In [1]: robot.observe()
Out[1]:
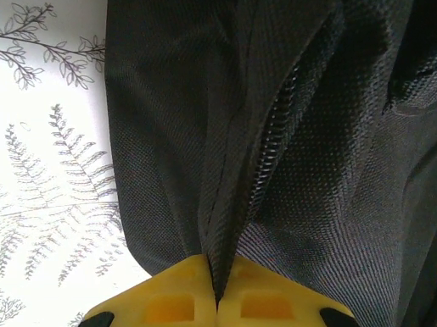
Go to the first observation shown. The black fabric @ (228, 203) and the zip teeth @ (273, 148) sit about 16 mm from each other.
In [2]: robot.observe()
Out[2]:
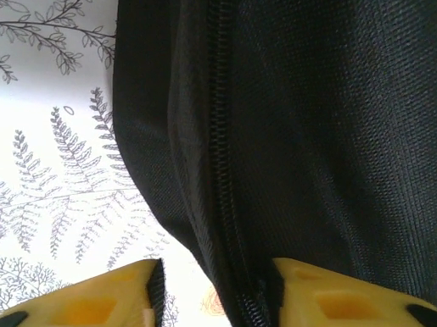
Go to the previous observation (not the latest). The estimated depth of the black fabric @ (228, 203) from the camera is 76 mm.
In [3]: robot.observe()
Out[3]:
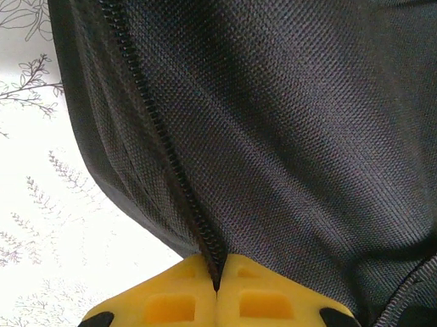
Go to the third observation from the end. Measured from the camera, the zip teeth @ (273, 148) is 73 mm away.
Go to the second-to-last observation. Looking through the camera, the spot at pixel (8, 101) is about 134 mm away.
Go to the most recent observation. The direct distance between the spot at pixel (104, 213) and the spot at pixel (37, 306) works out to 67 mm.
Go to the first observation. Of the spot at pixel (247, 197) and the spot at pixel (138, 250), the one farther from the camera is the spot at pixel (138, 250).
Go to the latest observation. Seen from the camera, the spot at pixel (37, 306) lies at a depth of 193 mm.
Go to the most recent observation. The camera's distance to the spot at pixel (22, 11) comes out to 159 mm.
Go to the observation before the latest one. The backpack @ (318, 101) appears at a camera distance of 87 mm.
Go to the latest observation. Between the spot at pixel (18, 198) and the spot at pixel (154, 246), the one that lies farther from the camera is the spot at pixel (154, 246).
